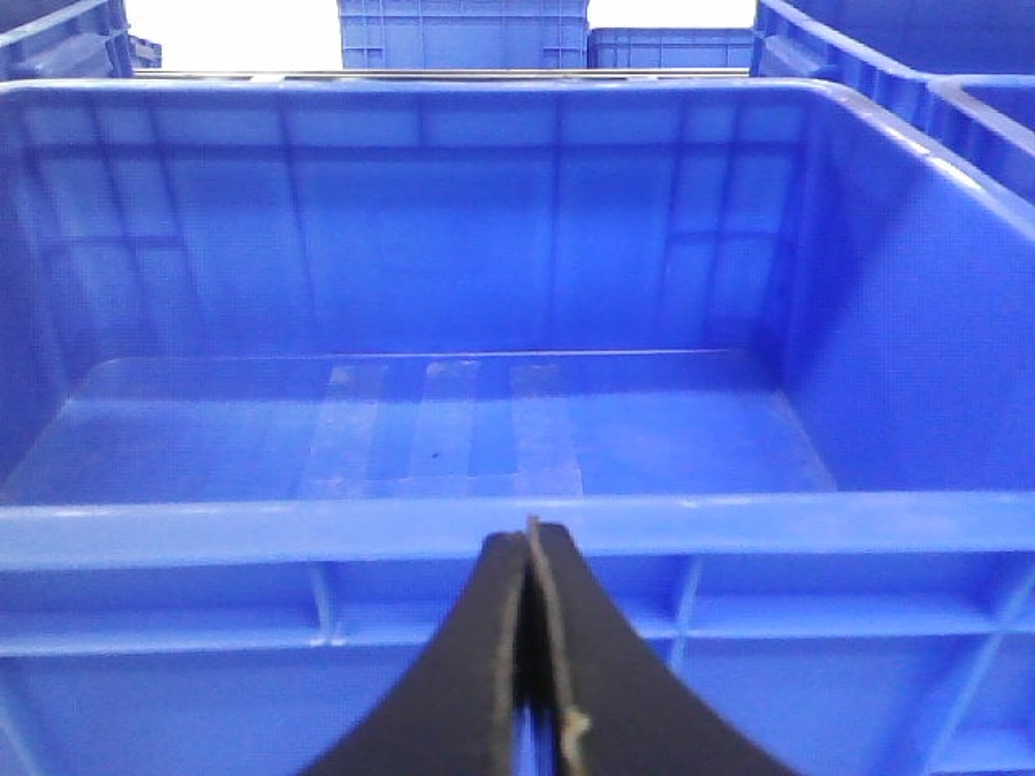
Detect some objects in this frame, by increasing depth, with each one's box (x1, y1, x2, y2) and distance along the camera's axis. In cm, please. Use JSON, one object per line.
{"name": "blue plastic bin", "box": [928, 76, 1035, 202], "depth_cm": 36.1}
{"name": "blue plastic bin", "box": [0, 79, 1035, 776], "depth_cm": 46.6}
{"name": "blue plastic bin", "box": [0, 0, 133, 79], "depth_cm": 57.7}
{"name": "blue plastic bin", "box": [752, 0, 1035, 128], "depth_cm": 70.1}
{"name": "blue plastic bin", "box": [340, 0, 589, 70], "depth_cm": 123.2}
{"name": "blue plastic bin", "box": [589, 27, 754, 70], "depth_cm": 151.8}

